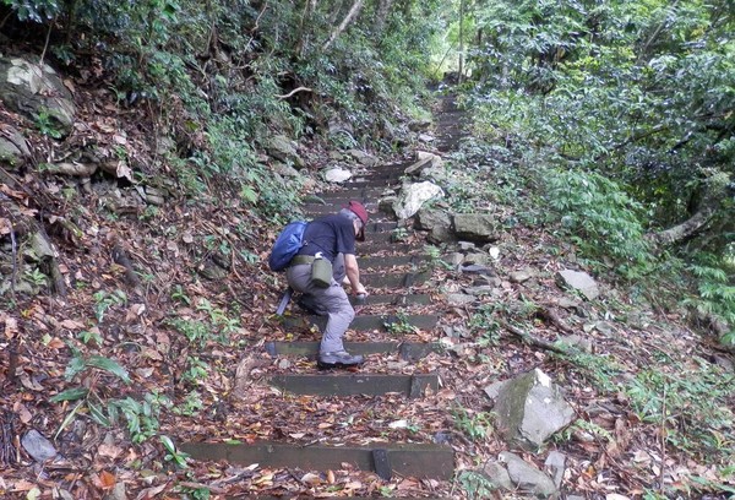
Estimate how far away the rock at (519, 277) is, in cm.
611.7
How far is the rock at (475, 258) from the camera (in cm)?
642.2
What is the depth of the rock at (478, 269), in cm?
616.6
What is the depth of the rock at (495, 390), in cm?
423.8
